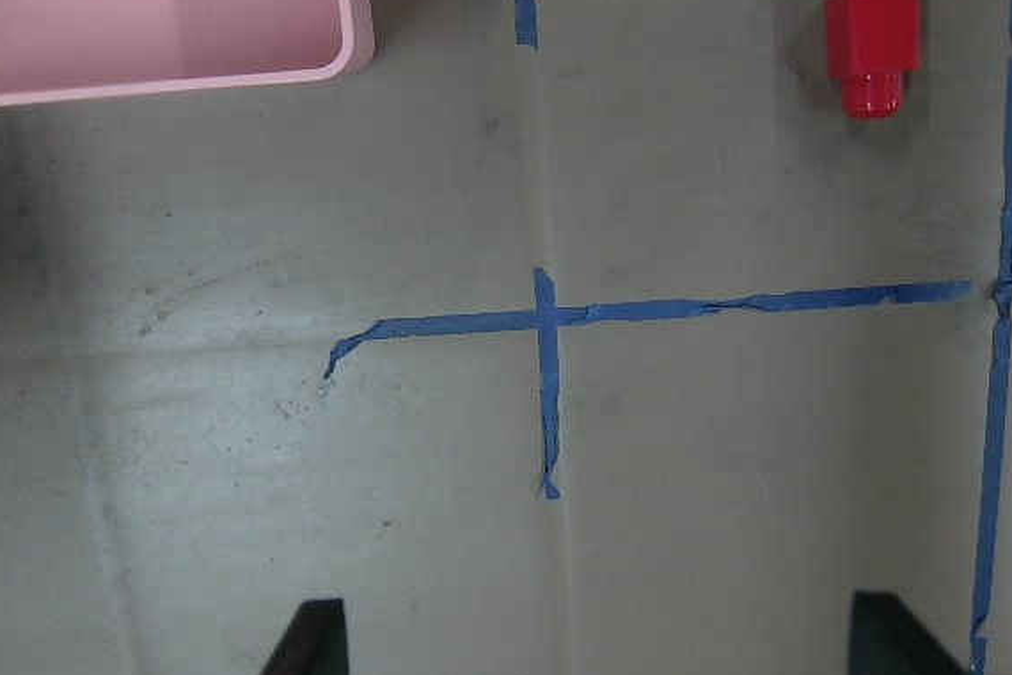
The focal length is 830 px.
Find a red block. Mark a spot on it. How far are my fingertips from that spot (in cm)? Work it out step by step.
Where the fingertips would meet: at (593, 613), depth ~ 16.0 cm
Red block: at (872, 34), depth ~ 36.7 cm
Ahead = object depth - fingertip depth = 36.7 - 16.0 = 20.7 cm
Right of the fingertips ~ 13.9 cm
Down from the fingertips ~ -18.3 cm
Total distance = sqrt(ahead**2 + right**2 + down**2) = sqrt(20.7**2 + 13.9**2 + (-18.3)**2) = 30.9 cm
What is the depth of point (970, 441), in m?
0.446
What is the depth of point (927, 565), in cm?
46.3
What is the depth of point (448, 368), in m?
0.434
